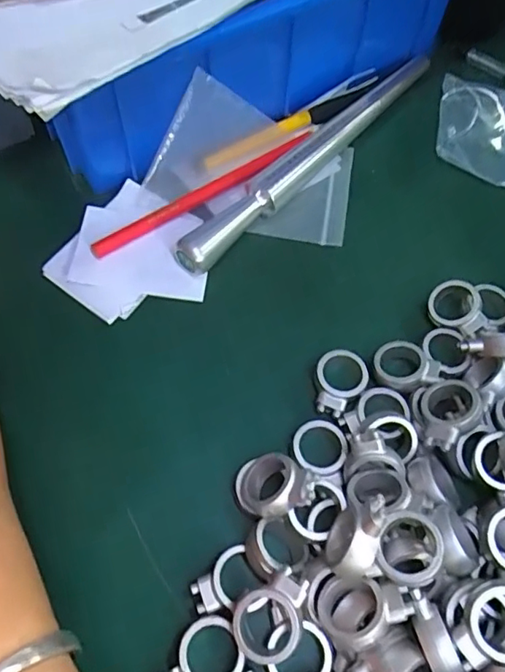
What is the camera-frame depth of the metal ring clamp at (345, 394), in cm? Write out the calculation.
Opposite edges: (338, 349), (338, 418)
True size across the line of sight ≈ 3.4 cm
Apparent size = 418 - 349 = 69 px
Focal length ≈ 540 px
Depth = focal length · true size / apparent size = 540 · 3.4 / 69 = 26.6 cm
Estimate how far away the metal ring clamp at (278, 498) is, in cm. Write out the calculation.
Opposite edges: (234, 485), (314, 485)
True size across the line of sight ≈ 3.4 cm
Apparent size = 314 - 234 = 80 px
Depth = focal length · true size / apparent size = 540 · 3.4 / 80 = 22.9 cm
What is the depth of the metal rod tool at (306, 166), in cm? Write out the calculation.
Opposite edges: (181, 265), (429, 62)
True size across the line of sight ≈ 19.6 cm
Apparent size = √((429 - 181)² + (265 - 62)²) = 320 px
Depth = focal length · true size / apparent size = 540 · 19.6 / 320 = 33.1 cm
